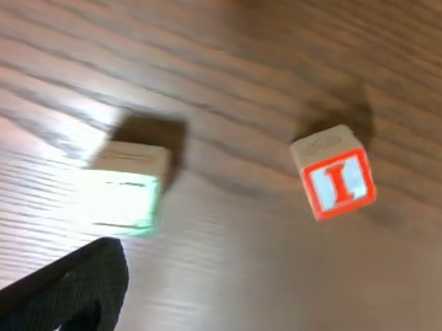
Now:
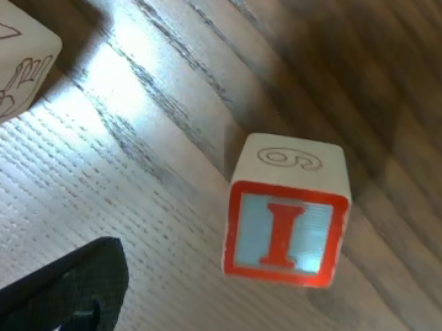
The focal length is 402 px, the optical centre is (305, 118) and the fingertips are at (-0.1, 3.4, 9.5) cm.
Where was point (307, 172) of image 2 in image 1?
[334, 146]
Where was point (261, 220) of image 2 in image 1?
[325, 182]
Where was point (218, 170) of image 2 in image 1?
[285, 173]
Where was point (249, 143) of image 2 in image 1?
[295, 149]
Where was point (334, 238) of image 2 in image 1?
[365, 171]
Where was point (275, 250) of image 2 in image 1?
[339, 193]
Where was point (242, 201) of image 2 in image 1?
[311, 177]
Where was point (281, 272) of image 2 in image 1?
[348, 204]
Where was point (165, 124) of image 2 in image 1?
[243, 164]
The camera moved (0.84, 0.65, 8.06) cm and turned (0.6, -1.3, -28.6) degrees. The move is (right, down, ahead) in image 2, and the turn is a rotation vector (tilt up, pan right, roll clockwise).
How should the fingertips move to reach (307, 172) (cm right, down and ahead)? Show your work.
Match in image 1: (334, 146)
Lens distortion: small
With the camera's turn undone = (334, 146) rotated by (-0.6, 1.3, 28.6) degrees = (325, 163)
Disparity in x = 325 - 307 = 18 px
Pixels from centre = 325 - 305 = 20 px
Depth = (focal length * move right - pixels from centre * move ahead) / disparity = (402 * 0.84 - 20 * 8.06) / 18 = (337.68 - 161.2) / 18 = 176.48 / 18 = 9.8 cm
Right of the camera = (x - centre x) * depth / focal length = (307 - 305) * 9.8 / 402 = 0.0 cm
Down from the camera = (y - centre y) * depth / focal length = (172 - 118) * 9.8 / 402 = 1.3 cm
From the fingertips = (right, down, depth) - fingertips = (0.0, 1.3, 9.8) - (-0.1, 3.4, 9.5) = (0.1, -2.1, 0.3) cm
Would closing now pinch that exact spot? maybe
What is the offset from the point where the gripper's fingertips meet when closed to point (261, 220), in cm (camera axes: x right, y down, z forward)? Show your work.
Match in image 1: (325, 182)
Lens distortion: small
With the camera's turn undone = (325, 182) rotated by (-0.6, 1.3, 28.6) degrees = (300, 190)
Disparity in x = 300 - 261 = 39 px
Pixels from centre = 300 - 305 = -5 px
Depth = (focal length * move right - pixels from centre * move ahead) / disparity = (402 * 0.84 - (-5) * 8.06) / 39 = (337.68 - (-40.3)) / 39 = 377.98 / 39 = 9.7 cm
Right of the camera = (x - centre x) * depth / focal length = (261 - 305) * 9.7 / 402 = -1.1 cm
Down from the camera = (y - centre y) * depth / focal length = (220 - 118) * 9.7 / 402 = 2.5 cm
From the fingertips = (right, down, depth) - fingertips = (-1.1, 2.5, 9.7) - (-0.1, 3.4, 9.5) = (-1.0, -0.9, 0.2) cm
Would closing now pinch that exact spot? maybe
